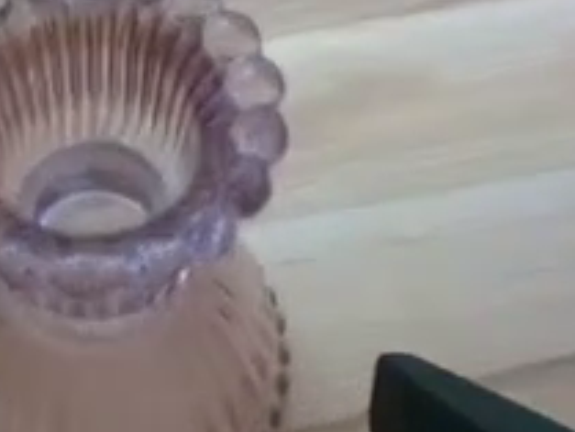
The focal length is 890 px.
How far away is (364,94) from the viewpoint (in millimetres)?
202

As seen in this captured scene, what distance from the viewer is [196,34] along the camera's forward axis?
0.097m

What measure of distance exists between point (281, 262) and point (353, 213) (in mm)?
19

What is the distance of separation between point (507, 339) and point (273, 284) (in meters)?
0.045

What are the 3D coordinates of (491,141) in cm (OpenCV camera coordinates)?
(4.2, -1.6, 20.1)

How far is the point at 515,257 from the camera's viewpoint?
0.190 meters

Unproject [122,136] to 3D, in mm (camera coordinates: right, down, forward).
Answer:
(-20, -10, 107)

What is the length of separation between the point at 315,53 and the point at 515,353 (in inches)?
2.99

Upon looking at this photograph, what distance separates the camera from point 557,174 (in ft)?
0.657

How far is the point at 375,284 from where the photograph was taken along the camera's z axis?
182mm

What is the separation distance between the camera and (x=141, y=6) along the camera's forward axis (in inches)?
3.83

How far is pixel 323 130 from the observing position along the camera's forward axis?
0.196 m

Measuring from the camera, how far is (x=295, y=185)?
18.9 cm

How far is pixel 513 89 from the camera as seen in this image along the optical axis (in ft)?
0.684

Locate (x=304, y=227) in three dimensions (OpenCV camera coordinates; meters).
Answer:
(0.003, 0.002, 0.185)
